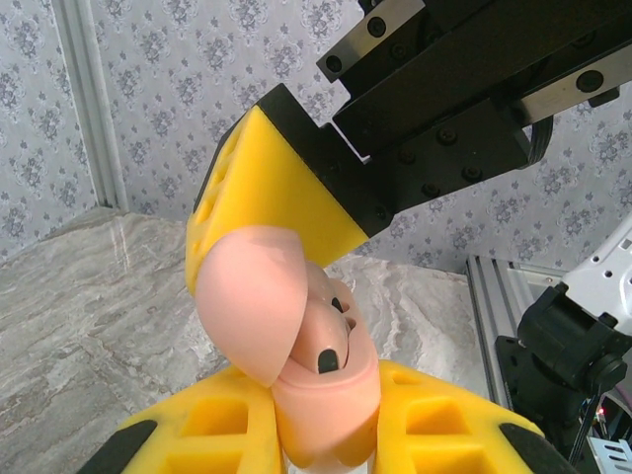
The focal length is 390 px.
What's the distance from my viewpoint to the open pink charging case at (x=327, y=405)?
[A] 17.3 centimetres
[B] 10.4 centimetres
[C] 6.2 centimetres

[C]

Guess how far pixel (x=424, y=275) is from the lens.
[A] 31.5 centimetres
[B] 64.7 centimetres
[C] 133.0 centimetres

[B]

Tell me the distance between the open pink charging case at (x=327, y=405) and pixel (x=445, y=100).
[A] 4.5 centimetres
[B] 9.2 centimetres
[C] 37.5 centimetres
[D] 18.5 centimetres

[B]

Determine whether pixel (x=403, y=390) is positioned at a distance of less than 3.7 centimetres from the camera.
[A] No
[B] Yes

[A]

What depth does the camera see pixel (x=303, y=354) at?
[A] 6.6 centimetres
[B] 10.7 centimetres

[A]

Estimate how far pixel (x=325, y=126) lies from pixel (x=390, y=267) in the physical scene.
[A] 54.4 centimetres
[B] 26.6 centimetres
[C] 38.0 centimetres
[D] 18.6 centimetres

[A]

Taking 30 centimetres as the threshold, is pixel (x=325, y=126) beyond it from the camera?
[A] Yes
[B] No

[B]

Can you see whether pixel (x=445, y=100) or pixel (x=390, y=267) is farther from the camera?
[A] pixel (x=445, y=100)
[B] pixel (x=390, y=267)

[B]

